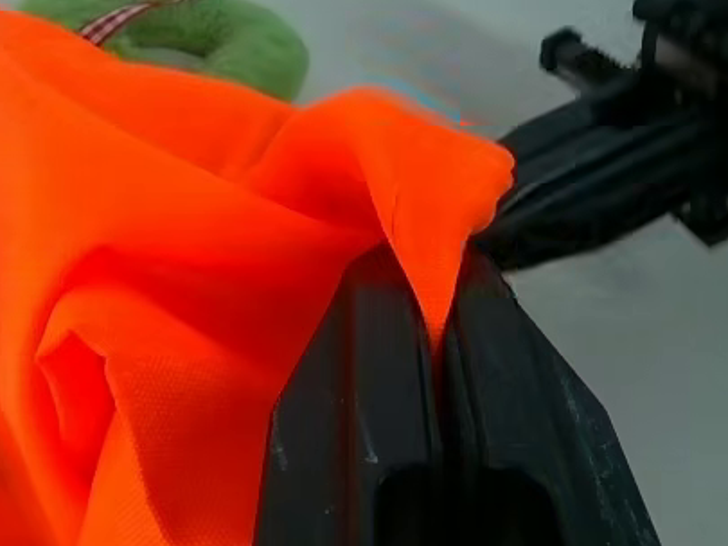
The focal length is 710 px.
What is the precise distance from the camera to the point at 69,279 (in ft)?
0.316

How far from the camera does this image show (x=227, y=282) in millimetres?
98

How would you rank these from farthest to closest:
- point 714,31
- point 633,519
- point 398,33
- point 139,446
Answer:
1. point 398,33
2. point 714,31
3. point 139,446
4. point 633,519

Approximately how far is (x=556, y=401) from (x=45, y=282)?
0.229 feet

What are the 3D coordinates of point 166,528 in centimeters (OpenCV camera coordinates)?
(-2.4, 3.1, 8.7)

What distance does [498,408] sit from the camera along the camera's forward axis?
0.066m

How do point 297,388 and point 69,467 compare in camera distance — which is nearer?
point 297,388

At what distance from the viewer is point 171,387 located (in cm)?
9.0

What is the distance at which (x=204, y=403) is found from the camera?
91 millimetres

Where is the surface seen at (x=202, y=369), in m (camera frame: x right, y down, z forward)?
(-0.021, 0.012, 0.092)

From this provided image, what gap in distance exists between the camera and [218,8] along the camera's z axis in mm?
203

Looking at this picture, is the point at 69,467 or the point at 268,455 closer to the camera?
the point at 268,455

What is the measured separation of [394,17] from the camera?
9.62 inches

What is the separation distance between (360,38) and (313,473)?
0.196 m

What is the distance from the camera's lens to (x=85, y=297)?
0.094 meters

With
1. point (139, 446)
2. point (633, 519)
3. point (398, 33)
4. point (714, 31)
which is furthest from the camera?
point (398, 33)

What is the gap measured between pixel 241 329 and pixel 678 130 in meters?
0.107

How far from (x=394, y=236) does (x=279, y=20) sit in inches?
5.75

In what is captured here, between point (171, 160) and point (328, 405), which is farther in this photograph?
point (171, 160)

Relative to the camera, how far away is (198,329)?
0.096 metres

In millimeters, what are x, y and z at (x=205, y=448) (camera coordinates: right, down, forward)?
(-20, 22, 90)

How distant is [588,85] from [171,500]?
0.155 metres
